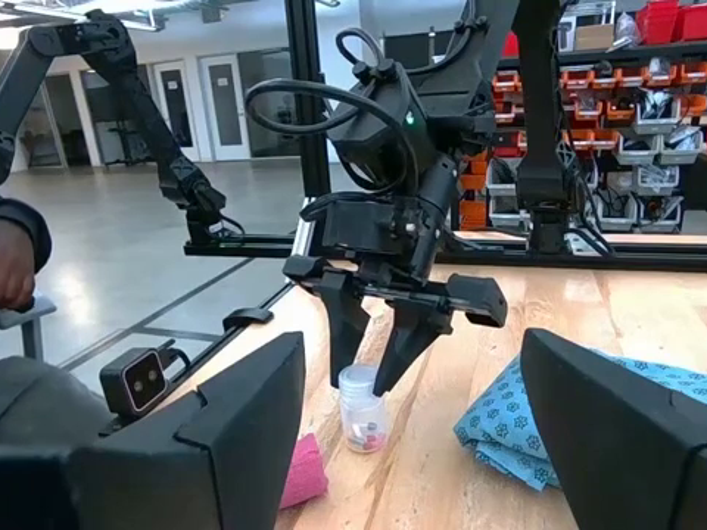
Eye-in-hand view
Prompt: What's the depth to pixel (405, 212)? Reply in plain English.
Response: Pixel (405, 212) is at a depth of 330 mm.

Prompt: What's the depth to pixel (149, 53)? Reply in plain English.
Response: Pixel (149, 53) is at a depth of 4959 mm.

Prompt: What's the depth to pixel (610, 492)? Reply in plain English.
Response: Pixel (610, 492) is at a depth of 72 mm.

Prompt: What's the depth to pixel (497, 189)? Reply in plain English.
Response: Pixel (497, 189) is at a depth of 2302 mm.

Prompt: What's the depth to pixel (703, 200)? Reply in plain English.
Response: Pixel (703, 200) is at a depth of 3460 mm.

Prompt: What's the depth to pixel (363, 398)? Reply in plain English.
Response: Pixel (363, 398) is at a depth of 351 mm.

